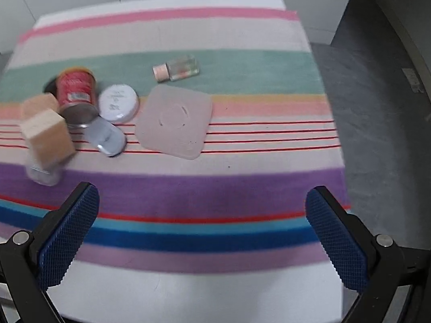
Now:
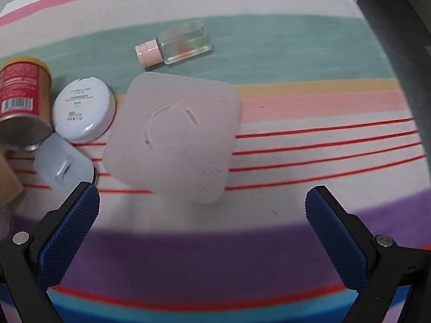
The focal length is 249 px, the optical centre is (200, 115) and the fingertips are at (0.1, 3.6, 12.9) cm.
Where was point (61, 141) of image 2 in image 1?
[105, 122]
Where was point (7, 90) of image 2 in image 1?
[71, 87]
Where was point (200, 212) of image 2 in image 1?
[187, 164]
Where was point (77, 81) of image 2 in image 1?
[114, 85]
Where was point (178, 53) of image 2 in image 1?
[179, 73]
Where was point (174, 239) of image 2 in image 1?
[172, 179]
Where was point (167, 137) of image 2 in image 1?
[171, 122]
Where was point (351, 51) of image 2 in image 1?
[293, 75]
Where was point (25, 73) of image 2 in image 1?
[82, 77]
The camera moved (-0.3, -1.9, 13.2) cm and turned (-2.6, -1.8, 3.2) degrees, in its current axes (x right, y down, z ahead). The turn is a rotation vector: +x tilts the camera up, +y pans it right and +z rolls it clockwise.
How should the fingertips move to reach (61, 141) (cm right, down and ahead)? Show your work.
In image 1: (105, 122)
Lens distortion: too large to triangulate
Depth: about 17.0 cm
Right of the camera: about -10.7 cm
Down from the camera: about 2.0 cm
From the fingertips = (right, down, depth) - fingertips = (-10.7, 2.0, 17.0) - (0.1, 3.6, 12.9) = (-10.8, -1.6, 4.1) cm
If I closed now, would that point be between the fingertips? no
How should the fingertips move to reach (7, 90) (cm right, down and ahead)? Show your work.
In image 1: (71, 87)
Lens distortion: too large to triangulate
Depth: about 15.2 cm
Right of the camera: about -15.3 cm
Down from the camera: about -2.0 cm
From the fingertips = (right, down, depth) - fingertips = (-15.3, -2.0, 15.2) - (0.1, 3.6, 12.9) = (-15.4, -5.6, 2.3) cm
If I closed now, would that point be between the fingertips? no
